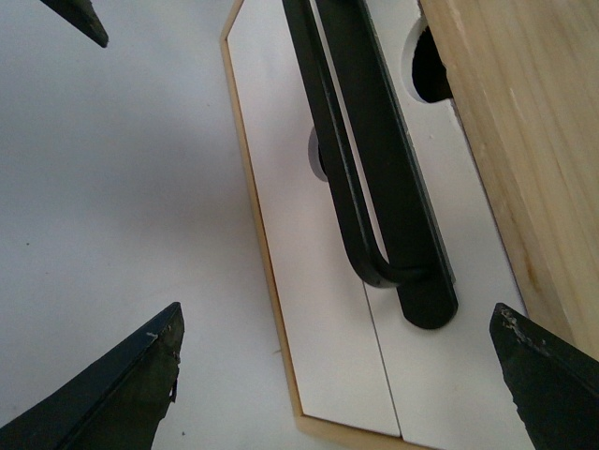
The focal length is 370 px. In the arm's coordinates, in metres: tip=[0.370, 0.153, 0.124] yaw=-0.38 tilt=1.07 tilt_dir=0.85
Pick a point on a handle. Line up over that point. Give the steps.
Handle: pixel (374, 159)
Going straight down, the gripper lands at: (161, 366)
Error right in the image ≈ 0.040 m
Error up in the image ≈ 0.076 m
Image right, in the arm's axes = (cos(yaw), sin(yaw)) = (cos(-0.38), sin(-0.38)) = (0.929, -0.371)
Image up, in the arm's axes = (-sin(yaw), cos(yaw)) = (0.371, 0.929)
Move = error right × image right + error up × image up = 0.040 × (0.929, -0.371) + 0.076 × (0.371, 0.929) = (0.065, 0.056) m
Goal = tip + move = (0.370, 0.153) + (0.065, 0.056) = (0.435, 0.209) m
Length of the move = √(0.065² + 0.056²) = 0.086 m
Already lined up (within 0.02 m)? 0.086 ≥ 0.02, so no
